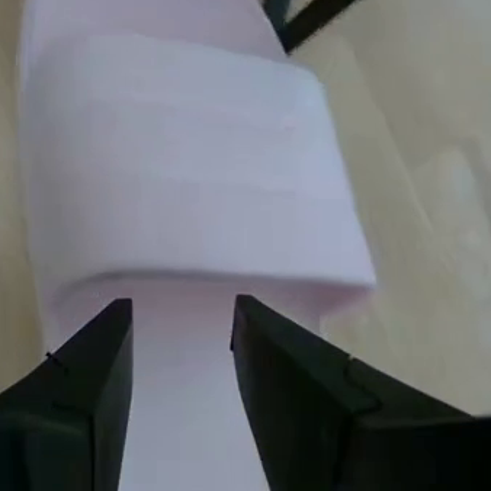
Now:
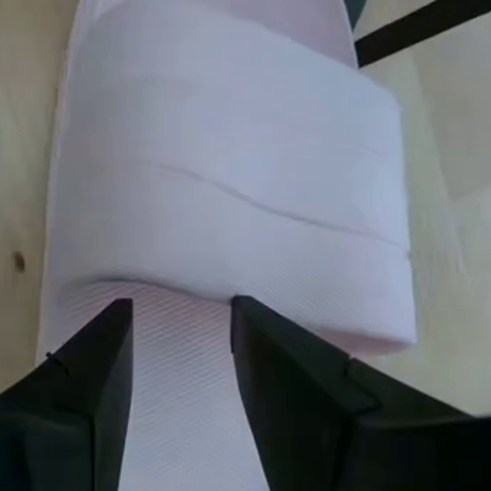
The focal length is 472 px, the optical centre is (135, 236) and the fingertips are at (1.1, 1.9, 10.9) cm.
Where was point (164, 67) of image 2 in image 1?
[105, 89]
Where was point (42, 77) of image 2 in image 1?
out of view
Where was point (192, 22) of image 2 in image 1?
[122, 49]
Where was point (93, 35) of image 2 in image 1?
[35, 74]
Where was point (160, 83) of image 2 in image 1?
[103, 102]
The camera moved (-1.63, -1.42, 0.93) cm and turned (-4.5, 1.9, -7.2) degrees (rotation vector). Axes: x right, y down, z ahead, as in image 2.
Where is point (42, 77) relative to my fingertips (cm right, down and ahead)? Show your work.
Match in image 1: out of view, so can't triangulate
Depth by eye ≈ 13.8 cm
Right of the camera = (x − centre x) × depth / focal length = (42 − 135) × 13.8 / 472 = -2.7 cm
Down from the camera = (y − centre y) × depth / focal length = (77 − 236) × 13.8 / 472 = -4.6 cm
Offset = (right, down, depth) − fingertips = (-2.7, -4.6, 13.8) − (1.1, 1.9, 10.9) = (-3.8, -6.5, 2.9) cm
Between the fingers? no
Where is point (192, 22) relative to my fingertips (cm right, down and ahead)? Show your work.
Match in image 1: (122, 49)
Lens distortion: small
Without the rotation = (122, 49) rotated by (4.5, -1.9, 7.2) degrees = (132, 3)
Shift in x = 132 − 192 = -60 px
Pixels from centre = 132 − 135 = -3 px
Depth = (focal length × move right − pixels from centre × move ahead) / shift = (472 × (-1.63) − (-3) × 0.93) / (-60) = (-769.36 − (-2.79)) / (-60) = -766.57 / (-60) = 12.8 cm
Right of the camera = (x − centre x) × depth / focal length = (192 − 135) × 12.8 / 472 = 1.5 cm
Down from the camera = (y − centre y) × depth / focal length = (22 − 236) × 12.8 / 472 = -5.8 cm
Offset = (right, down, depth) − fingertips = (1.5, -5.8, 12.8) − (1.1, 1.9, 10.9) = (0.4, -7.7, 1.9) cm
Between the fingers? no
